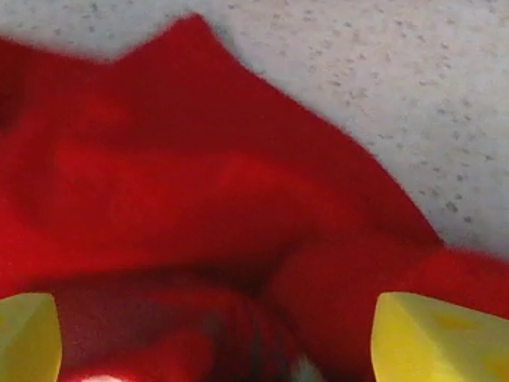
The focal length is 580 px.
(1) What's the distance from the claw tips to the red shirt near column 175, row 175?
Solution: Approx. 158 mm.
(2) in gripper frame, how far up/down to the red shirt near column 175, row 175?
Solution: Down: 65 mm.
